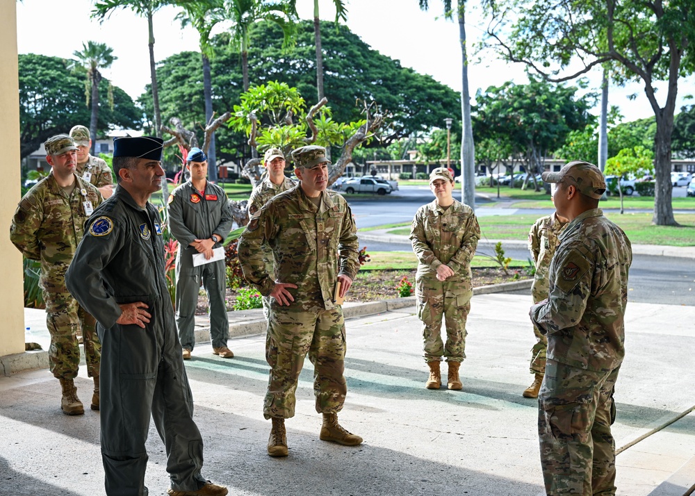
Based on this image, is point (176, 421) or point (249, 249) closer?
point (176, 421)

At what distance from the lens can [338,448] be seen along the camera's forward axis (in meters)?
5.46

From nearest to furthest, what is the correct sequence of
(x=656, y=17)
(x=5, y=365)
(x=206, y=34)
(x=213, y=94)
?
(x=5, y=365)
(x=206, y=34)
(x=656, y=17)
(x=213, y=94)

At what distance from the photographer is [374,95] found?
4594cm

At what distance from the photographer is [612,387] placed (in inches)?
159

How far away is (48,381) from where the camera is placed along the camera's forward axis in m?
7.29

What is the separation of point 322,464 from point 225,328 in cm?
362

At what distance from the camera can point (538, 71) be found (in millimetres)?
26141

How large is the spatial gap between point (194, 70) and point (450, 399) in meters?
44.2

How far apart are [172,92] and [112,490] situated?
45.6 m

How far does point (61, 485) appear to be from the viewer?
4.70m

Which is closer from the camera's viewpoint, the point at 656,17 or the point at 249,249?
the point at 249,249

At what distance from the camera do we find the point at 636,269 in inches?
655

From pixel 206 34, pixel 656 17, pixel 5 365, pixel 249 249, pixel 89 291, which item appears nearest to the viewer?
pixel 89 291

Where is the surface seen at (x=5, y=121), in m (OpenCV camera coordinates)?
(-3.40, -1.26, 7.57)

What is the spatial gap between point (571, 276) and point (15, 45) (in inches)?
251

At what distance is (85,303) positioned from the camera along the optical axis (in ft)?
12.9

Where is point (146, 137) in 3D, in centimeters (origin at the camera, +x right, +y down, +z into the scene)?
(-113, -62, 428)

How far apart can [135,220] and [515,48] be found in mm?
23723

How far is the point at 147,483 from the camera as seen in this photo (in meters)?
4.75

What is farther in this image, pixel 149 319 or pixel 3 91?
pixel 3 91

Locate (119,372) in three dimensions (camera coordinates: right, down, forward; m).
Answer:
(-1.22, 0.67, 4.06)

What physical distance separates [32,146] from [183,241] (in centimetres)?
5168
